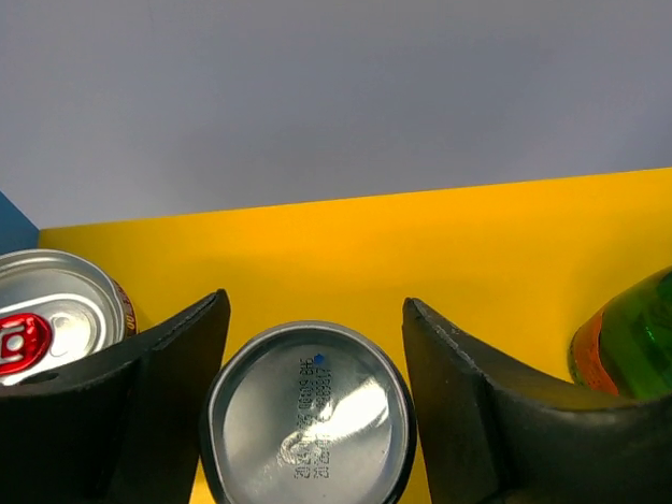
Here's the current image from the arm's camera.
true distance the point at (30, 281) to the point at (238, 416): 0.06 m
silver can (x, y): (309, 417)
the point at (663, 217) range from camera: 0.31 m
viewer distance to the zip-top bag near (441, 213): not in frame
